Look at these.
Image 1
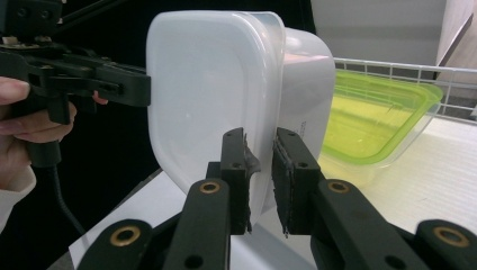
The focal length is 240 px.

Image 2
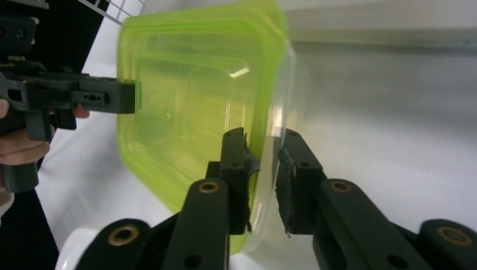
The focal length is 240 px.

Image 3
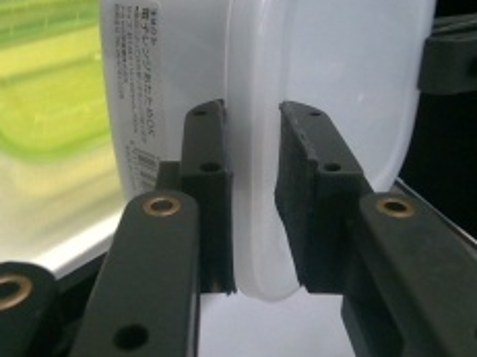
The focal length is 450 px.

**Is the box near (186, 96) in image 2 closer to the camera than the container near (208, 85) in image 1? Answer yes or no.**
no

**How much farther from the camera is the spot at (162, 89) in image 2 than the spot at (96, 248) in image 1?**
13.3 centimeters

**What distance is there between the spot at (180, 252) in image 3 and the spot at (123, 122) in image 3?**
approx. 12.1 centimeters

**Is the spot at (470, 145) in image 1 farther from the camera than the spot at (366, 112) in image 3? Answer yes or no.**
yes

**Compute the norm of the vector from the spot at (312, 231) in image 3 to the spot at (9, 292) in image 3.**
approx. 5.3 centimeters

